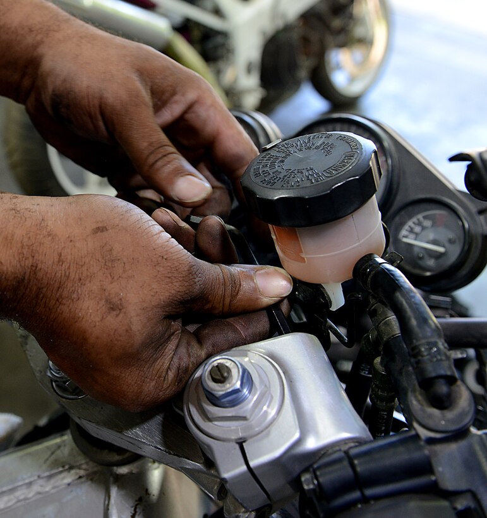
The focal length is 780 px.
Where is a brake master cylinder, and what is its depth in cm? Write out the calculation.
Position in the image: (318, 204)
Opposite edges: (300, 136), (342, 303)
Apparent span = sqrt((342 - 300)^2 + (303 - 136)^2) = 172 px
Actual span: about 7.2 cm
Depth = focal length * actual span / apparent span = 780 * 7.2 / 172 = 32.7 cm
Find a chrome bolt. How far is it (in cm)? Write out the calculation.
Position in the image: (226, 382)
Opposite edges: (208, 361), (242, 402)
Apparent span = sqrt((242 - 208)^2 + (402 - 361)^2) = 53 px
Actual span: about 2.1 cm
Depth = focal length * actual span / apparent span = 780 * 2.1 / 53 = 30.9 cm
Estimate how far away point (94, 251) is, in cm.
33.6
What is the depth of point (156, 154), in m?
0.448
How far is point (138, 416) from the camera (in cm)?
36.1
